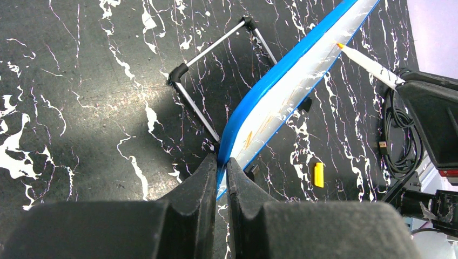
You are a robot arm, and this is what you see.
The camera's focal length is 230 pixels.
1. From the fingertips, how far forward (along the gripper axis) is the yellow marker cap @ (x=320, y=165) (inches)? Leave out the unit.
5.1
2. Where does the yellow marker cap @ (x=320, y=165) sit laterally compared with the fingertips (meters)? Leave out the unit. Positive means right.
0.167
